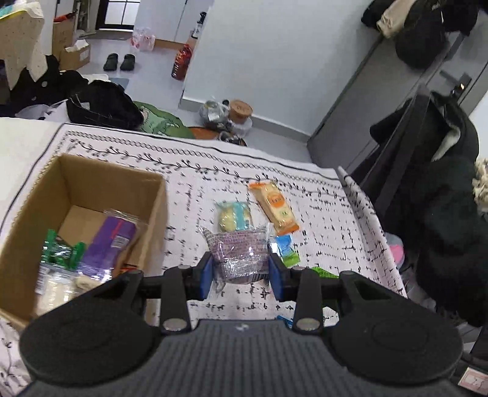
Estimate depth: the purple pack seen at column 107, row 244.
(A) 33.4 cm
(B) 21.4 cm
B
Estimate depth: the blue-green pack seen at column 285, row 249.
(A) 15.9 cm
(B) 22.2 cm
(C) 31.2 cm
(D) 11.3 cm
C
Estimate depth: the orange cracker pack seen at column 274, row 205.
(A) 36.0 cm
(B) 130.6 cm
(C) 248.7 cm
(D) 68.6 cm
A
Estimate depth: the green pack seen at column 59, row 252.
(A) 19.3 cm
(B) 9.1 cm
A
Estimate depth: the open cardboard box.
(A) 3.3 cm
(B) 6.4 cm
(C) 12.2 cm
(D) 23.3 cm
D
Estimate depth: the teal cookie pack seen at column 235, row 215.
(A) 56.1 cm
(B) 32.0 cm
B
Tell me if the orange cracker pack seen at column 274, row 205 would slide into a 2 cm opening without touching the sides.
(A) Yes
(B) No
B
